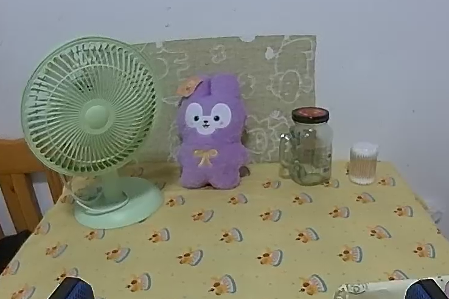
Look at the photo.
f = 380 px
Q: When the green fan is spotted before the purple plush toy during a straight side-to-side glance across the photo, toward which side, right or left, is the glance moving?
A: right
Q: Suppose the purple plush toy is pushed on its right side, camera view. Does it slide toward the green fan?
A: yes
